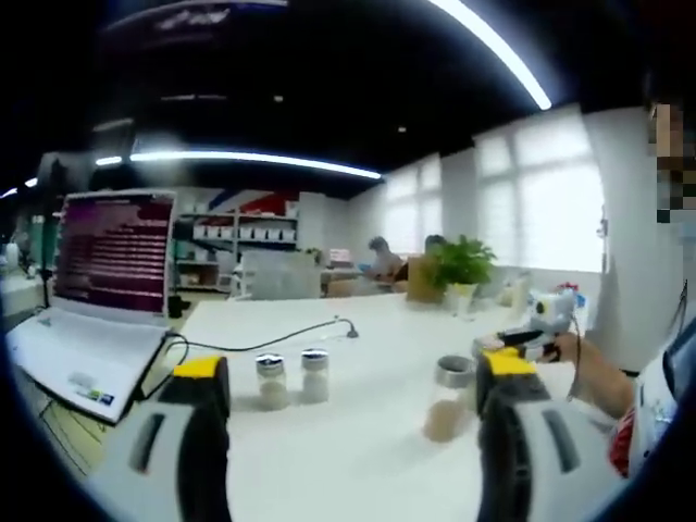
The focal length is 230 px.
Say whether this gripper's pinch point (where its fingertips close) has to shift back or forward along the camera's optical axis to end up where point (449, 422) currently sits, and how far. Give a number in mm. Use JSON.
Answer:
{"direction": "forward", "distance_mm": 95}

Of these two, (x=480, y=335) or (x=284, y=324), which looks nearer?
(x=480, y=335)

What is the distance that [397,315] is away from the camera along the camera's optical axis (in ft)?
3.064

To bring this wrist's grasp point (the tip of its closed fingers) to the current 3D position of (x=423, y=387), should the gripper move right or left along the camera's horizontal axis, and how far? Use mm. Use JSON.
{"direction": "right", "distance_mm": 139}

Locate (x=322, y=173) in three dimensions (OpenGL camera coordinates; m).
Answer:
(-0.737, 1.999, -5.088)

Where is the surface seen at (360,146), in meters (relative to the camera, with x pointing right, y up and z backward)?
(0.119, 1.887, -3.513)

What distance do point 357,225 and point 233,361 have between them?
214.27 inches

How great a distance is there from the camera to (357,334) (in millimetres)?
669

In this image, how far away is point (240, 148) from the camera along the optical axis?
10.600ft

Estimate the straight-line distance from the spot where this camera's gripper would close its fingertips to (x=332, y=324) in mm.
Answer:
695

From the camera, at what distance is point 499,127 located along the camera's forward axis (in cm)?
208.5

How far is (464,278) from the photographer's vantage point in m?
1.005

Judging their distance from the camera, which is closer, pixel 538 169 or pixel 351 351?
pixel 351 351

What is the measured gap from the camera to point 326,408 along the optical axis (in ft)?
1.017

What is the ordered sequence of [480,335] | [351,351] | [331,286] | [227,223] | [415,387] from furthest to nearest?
[227,223] > [331,286] > [480,335] > [351,351] > [415,387]

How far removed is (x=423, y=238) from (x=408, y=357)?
3.269 metres

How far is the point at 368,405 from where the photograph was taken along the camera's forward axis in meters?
0.325

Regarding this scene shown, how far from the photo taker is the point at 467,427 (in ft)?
0.770

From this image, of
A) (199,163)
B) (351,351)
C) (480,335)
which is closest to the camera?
(351,351)

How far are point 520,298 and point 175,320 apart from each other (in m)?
3.607

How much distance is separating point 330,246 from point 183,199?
3.834 m

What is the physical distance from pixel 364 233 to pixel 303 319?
4635 millimetres

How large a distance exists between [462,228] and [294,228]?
149.69 inches

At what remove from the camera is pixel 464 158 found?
2.696m

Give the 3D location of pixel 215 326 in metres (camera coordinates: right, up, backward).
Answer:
(-0.454, -0.228, -0.622)

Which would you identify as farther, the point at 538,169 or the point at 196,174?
the point at 196,174

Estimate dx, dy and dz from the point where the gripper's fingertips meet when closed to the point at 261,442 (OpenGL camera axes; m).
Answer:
(-0.120, -0.196, -0.083)
